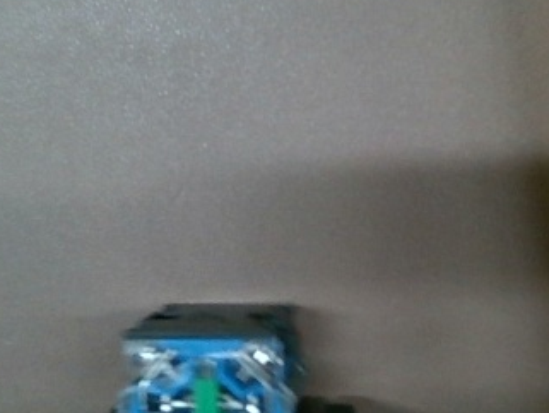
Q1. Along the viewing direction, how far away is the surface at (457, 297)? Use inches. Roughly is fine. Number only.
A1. 6

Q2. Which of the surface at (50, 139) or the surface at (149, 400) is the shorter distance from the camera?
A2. surface at (149, 400)

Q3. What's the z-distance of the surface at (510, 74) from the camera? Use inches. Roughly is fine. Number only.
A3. 6

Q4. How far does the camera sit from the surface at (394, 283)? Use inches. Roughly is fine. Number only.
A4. 6

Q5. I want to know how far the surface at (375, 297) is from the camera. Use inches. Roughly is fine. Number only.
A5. 6

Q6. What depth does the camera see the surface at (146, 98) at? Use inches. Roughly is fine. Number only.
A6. 6

